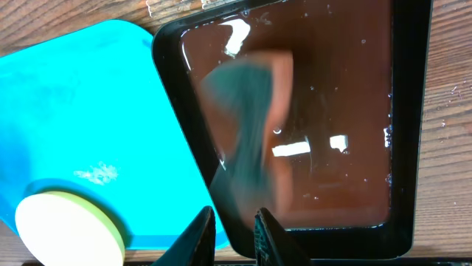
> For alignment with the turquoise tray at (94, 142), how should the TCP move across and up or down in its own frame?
17.6cm left and 6.5cm down
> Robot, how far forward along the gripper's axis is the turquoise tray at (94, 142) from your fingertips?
about 19.1cm
